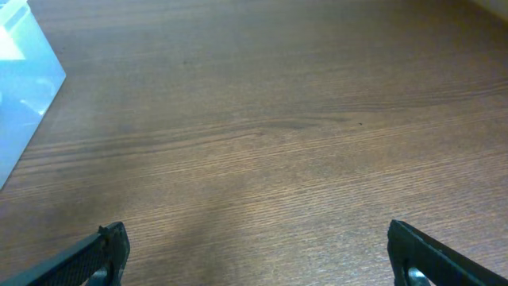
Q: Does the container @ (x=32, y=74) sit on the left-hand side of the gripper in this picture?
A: Yes
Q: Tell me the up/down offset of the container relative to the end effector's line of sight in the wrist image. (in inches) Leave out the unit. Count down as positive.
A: -1.0
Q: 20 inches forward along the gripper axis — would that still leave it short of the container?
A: No
